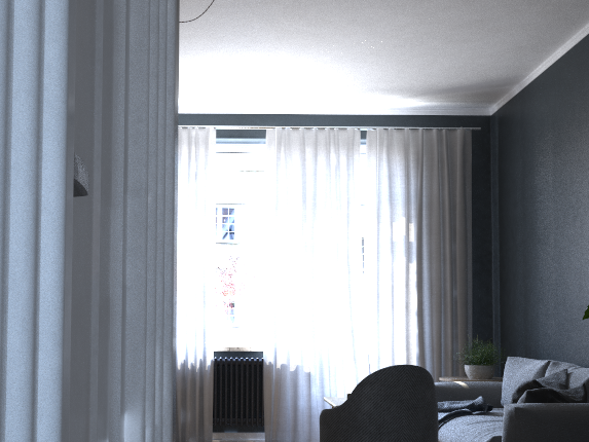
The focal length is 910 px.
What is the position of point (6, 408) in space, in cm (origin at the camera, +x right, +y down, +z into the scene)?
(-15, 10, 46)

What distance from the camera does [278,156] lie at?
8.08 meters

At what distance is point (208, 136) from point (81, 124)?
696 centimetres

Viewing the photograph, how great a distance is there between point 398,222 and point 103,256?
693 centimetres

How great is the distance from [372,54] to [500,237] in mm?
2258

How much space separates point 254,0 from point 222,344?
3426 mm

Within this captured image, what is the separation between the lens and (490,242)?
834 centimetres

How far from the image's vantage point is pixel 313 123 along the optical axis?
27.4 feet

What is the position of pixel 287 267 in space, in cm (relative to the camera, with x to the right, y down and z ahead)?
(-6, 41, 801)

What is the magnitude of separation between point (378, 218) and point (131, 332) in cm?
677

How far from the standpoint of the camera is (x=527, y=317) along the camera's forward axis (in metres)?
7.32

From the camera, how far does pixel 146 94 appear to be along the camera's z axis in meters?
1.43

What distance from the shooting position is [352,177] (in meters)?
8.11

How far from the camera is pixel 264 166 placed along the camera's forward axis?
8.50m

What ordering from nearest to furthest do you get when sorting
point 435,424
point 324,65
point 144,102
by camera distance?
point 144,102, point 435,424, point 324,65

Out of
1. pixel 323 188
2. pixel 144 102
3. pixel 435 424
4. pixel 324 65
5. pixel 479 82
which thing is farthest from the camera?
pixel 323 188

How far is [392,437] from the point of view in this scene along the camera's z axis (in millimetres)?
4490

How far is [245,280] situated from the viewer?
27.4 ft

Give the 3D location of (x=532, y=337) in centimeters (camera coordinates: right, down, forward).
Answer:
(185, 91, 719)

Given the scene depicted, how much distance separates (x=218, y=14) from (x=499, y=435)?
3.11 m

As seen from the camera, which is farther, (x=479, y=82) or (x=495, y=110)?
(x=495, y=110)

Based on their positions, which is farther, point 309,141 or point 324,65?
point 309,141

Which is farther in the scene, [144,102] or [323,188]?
[323,188]
